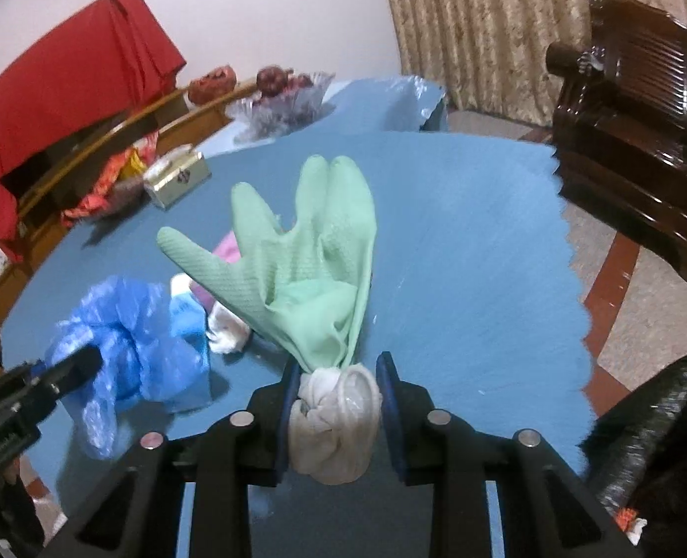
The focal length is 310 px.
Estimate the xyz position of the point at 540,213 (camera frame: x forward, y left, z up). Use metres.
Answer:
(0.251, -0.194, 0.065)

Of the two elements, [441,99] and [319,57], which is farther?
[319,57]

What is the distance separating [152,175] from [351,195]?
0.499 metres

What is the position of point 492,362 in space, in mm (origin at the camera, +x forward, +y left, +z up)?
(172, -95, -53)

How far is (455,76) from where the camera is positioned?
1748 mm

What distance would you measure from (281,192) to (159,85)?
43.55 inches

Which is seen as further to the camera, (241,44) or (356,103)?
(241,44)

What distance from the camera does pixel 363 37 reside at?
1.720 metres

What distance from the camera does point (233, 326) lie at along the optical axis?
21.4 cm

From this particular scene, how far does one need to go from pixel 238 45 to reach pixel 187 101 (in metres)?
0.451

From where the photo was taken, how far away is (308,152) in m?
0.450

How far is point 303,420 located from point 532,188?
32.0cm

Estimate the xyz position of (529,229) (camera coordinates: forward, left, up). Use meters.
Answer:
(0.241, -0.171, 0.046)

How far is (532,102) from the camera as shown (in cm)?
145.2

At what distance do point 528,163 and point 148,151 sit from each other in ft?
2.478

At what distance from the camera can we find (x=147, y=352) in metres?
0.147

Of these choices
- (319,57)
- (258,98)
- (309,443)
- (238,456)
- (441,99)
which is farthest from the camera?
(319,57)

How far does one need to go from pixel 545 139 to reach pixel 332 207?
74.66 inches

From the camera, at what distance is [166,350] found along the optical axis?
0.506ft

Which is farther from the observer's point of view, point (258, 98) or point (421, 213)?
point (258, 98)

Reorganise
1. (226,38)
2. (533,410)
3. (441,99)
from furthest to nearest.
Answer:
(226,38)
(441,99)
(533,410)

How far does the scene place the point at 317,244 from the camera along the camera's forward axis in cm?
12.5

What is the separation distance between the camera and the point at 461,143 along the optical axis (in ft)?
1.142
